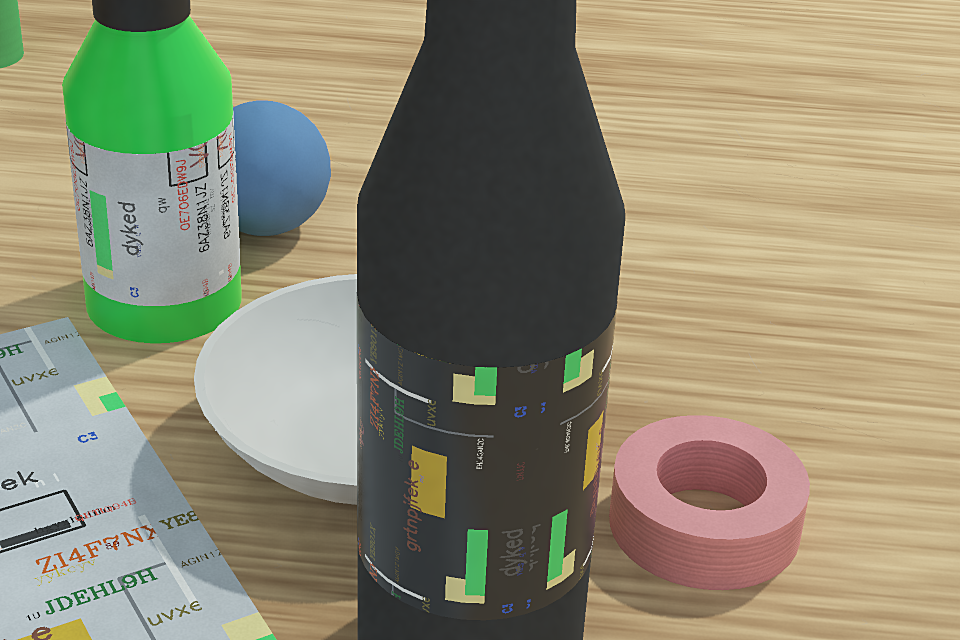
less depth (the ball at (277, 167) vs the surface at (329, 616))	surface at (329, 616)
distance camera to the surface at (138, 148) (m)	0.530
range to the surface at (352, 307) (m)	0.557
proximity winner the surface at (640, 511) vs the surface at (420, 111)	surface at (420, 111)
more distant of the surface at (588, 497) / the surface at (77, 416)	surface at (77, 416)
the surface at (77, 416) ↔ the ball at (277, 167) distance (m)	0.119
Euclidean the surface at (329, 616)–the surface at (352, 307) (m)	0.124
